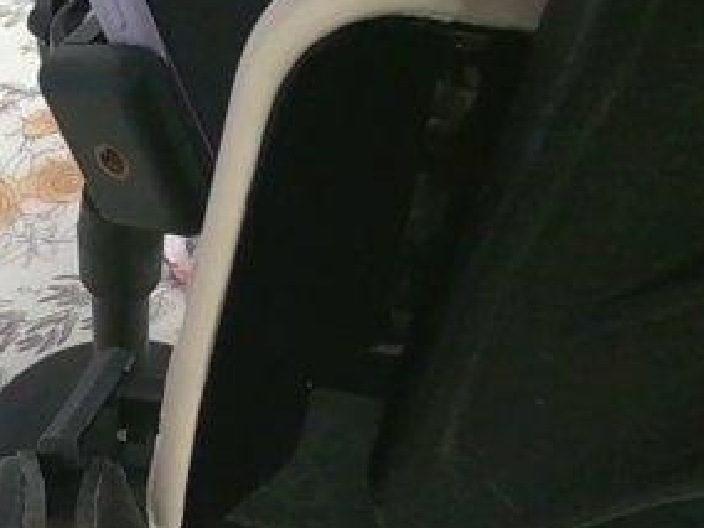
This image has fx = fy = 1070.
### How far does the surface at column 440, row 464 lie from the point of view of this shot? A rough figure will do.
12 centimeters

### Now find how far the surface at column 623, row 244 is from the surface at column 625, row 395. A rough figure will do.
2 centimeters

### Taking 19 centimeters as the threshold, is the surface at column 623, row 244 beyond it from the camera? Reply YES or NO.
NO

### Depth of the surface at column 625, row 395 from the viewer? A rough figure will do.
11 centimeters

